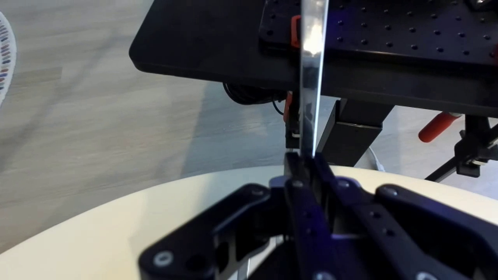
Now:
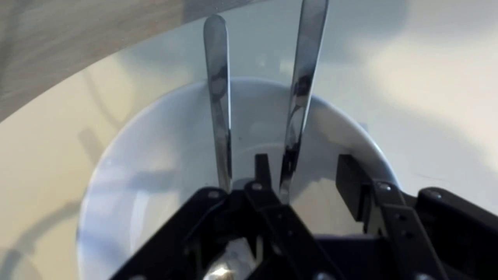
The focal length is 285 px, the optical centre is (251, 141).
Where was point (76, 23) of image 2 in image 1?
[100, 120]
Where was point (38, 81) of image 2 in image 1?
[47, 163]
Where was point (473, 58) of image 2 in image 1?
hidden
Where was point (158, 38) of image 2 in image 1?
[203, 177]
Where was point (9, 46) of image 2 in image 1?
[32, 128]
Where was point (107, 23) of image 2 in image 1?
[127, 125]
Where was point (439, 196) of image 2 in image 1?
on the gripper
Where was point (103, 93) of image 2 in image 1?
[156, 208]
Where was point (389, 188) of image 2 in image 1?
on the gripper
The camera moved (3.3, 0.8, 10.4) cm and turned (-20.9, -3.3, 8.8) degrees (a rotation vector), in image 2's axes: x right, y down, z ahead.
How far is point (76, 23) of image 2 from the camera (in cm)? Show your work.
Match in image 1: (100, 120)
Lens distortion: small
With the camera's turn undone = (100, 120) rotated by (20.9, 3.3, -8.8) degrees = (99, 35)
Shift in x = 99 − 76 = 23 px
Pixels from centre = 99 − 251 = -152 px
Depth = (focal length × move right − pixels from centre × move ahead) ÷ shift = (285 × 3.3 − (-152) × 10.4) ÷ 23 = (940.5 − (-1580.8)) ÷ 23 = 2521.3 ÷ 23 = 109.6 cm
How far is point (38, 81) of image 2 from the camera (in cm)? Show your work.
Match in image 1: (47, 163)
Lens distortion: small
With the camera's turn undone = (47, 163) rotated by (20.9, 3.3, -8.8) degrees = (65, 88)
Shift in x = 65 − 38 = 27 px
Pixels from centre = 65 − 251 = -186 px
Depth = (focal length × move right − pixels from centre × move ahead) ÷ shift = (285 × 3.3 − (-186) × 10.4) ÷ 27 = (940.5 − (-1934.4)) ÷ 27 = 2874.9 ÷ 27 = 106.5 cm
